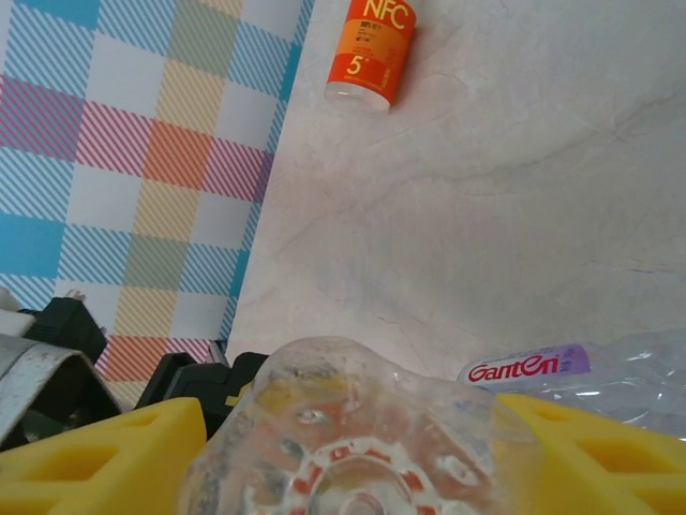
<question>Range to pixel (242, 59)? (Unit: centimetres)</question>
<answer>~63.7cm</answer>
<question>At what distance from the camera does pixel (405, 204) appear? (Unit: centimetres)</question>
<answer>~34.4cm</answer>
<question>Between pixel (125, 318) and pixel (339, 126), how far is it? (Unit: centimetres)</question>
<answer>~47.2cm</answer>
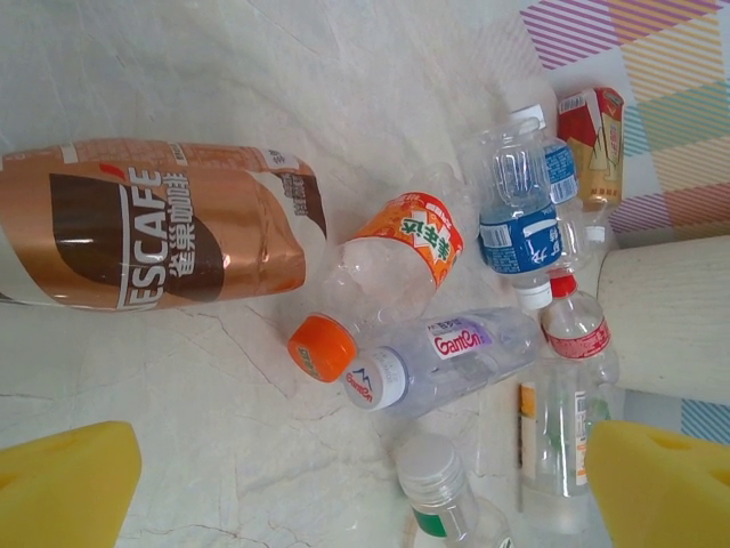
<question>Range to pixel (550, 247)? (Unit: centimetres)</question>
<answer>~36.2cm</answer>
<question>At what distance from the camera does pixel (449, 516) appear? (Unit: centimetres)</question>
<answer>~26.7cm</answer>
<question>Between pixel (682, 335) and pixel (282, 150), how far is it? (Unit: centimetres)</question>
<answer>~58.8cm</answer>
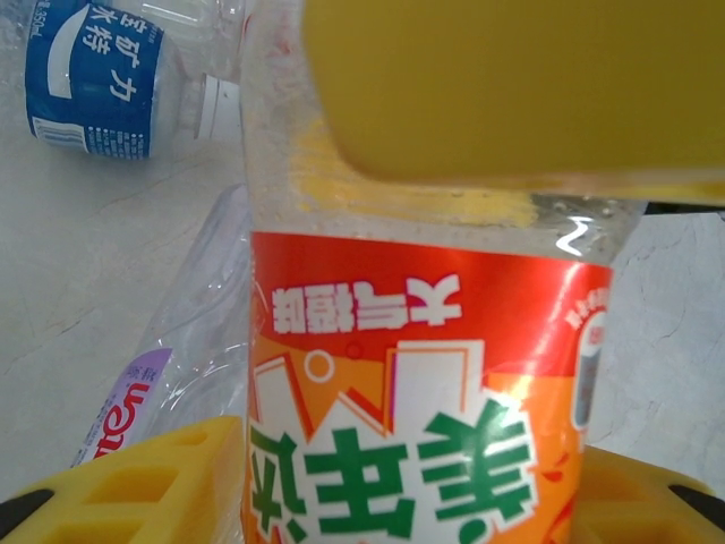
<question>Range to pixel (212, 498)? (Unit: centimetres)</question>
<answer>~6.9cm</answer>
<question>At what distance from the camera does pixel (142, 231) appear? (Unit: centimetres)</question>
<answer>~21.8cm</answer>
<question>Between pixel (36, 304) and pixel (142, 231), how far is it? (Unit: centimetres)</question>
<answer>~5.5cm</answer>
